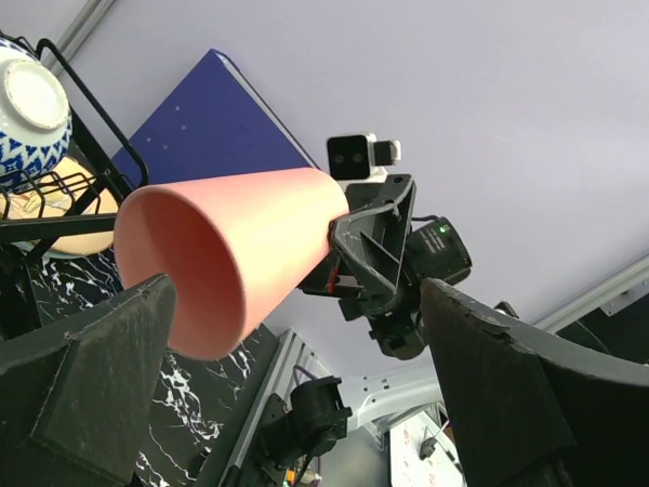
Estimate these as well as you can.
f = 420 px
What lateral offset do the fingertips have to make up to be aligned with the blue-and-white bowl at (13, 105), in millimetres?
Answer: Left 190 mm.
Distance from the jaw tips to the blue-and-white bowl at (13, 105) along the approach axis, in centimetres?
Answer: 15.7 cm.
